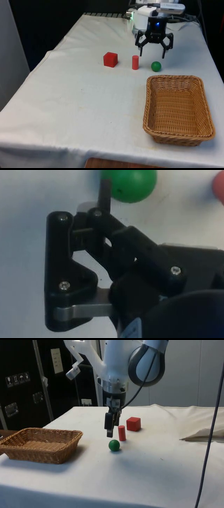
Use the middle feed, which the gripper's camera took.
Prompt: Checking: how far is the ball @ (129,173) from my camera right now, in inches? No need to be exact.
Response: Roughly 10 in.

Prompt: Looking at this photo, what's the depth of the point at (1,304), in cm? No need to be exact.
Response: 37 cm.

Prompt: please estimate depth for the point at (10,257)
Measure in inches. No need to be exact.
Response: 13 in, roughly.

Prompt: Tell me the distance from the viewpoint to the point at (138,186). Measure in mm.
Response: About 270 mm.

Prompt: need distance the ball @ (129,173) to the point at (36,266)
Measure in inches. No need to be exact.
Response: Around 5 in, point to point.

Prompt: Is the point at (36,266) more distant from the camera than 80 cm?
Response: nope

